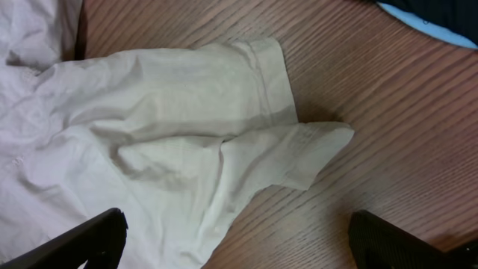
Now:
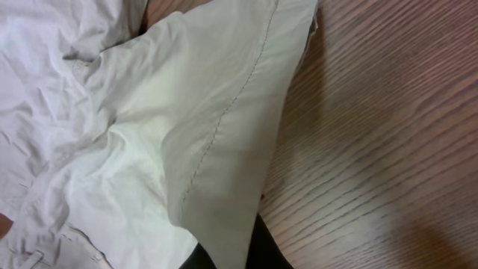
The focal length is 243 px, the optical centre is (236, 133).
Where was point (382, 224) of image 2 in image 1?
[312, 214]
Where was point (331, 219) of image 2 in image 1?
[270, 213]
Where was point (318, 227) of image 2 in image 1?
[260, 222]
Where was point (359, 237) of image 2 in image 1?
[294, 228]
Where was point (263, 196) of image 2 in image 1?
hidden
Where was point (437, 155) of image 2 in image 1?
[350, 153]
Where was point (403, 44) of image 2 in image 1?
[318, 61]
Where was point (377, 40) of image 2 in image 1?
[298, 57]
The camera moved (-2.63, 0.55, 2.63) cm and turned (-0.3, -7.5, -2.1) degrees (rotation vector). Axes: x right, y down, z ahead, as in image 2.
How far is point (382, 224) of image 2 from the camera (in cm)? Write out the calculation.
In image 1: (312, 214)
Lens distortion: small
Corrected for the turn = (312, 214) rotated by (0.3, 7.5, 2.1) degrees = (345, 220)
Disparity in x = 345 - 382 = -37 px
Pixels from centre = 345 - 236 = 109 px
Depth = (focal length * move right - pixels from centre * move ahead) / disparity = (243 * (-2.63) - 109 * 2.63) / (-37) = (-639.09 - 286.67) / (-37) = -925.76 / (-37) = 25.0 cm
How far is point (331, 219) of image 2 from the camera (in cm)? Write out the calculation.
In image 1: (270, 213)
Lens distortion: small
Corrected for the turn = (270, 213) rotated by (0.3, 7.5, 2.1) degrees = (300, 216)
Disparity in x = 300 - 331 = -31 px
Pixels from centre = 300 - 236 = 64 px
Depth = (focal length * move right - pixels from centre * move ahead) / disparity = (243 * (-2.63) - 64 * 2.63) / (-31) = (-639.09 - 168.32) / (-31) = -807.41 / (-31) = 26.0 cm
